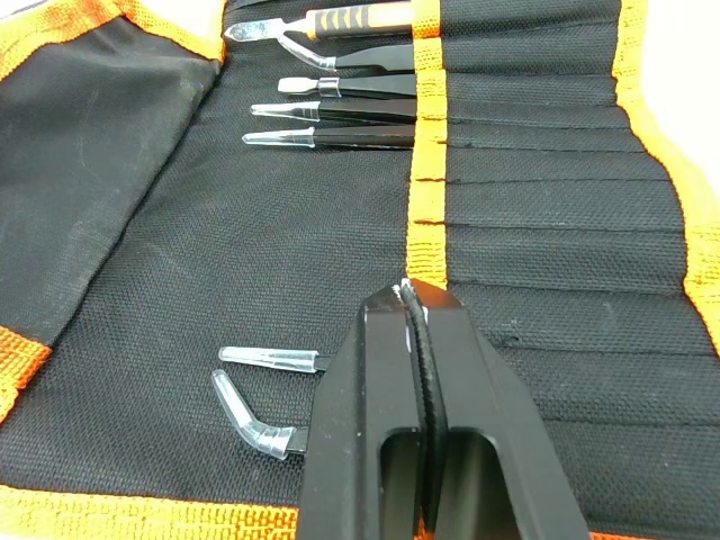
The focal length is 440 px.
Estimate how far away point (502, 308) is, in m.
0.10
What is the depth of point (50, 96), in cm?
15.0
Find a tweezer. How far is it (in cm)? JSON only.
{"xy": [374, 135], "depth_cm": 14.2}
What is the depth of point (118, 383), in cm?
10.3
